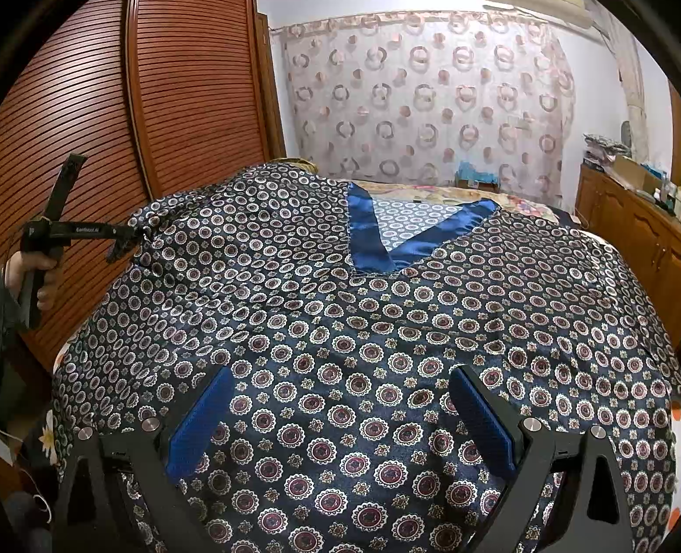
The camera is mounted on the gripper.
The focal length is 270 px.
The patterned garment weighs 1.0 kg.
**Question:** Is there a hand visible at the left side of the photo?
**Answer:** Yes, there is.

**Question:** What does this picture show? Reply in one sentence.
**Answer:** A dark patterned garment with a blue V-shaped collar is spread out in a bedroom, with a gripper's two jaws in front and a hand holding another black gripper device at the left.

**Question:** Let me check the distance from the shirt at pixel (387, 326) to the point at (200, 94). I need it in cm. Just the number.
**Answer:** 116.8

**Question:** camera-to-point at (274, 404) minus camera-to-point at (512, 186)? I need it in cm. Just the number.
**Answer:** -155.5

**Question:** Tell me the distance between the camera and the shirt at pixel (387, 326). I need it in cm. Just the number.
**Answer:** 18.9

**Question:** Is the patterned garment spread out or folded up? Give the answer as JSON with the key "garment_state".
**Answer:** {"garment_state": "spread out"}

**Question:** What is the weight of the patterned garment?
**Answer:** 1.0 kg

